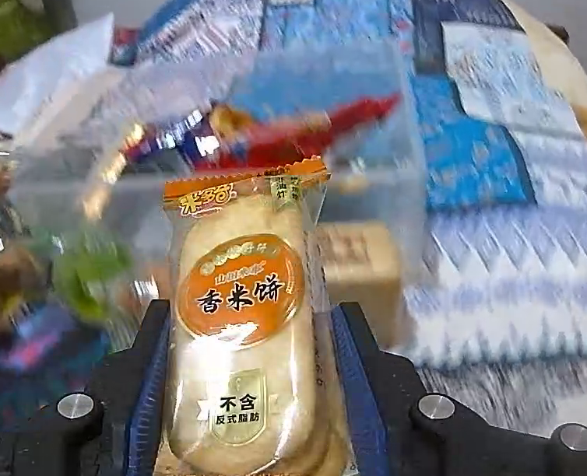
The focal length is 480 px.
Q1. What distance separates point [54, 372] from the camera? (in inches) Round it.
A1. 9 inches

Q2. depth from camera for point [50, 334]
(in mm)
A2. 262 millimetres

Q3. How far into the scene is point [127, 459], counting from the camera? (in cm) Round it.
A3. 7 centimetres

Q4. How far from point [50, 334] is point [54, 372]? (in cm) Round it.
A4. 3 centimetres

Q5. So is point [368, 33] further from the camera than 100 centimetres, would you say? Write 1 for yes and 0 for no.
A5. 0

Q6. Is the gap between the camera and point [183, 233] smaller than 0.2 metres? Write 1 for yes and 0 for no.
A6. 1

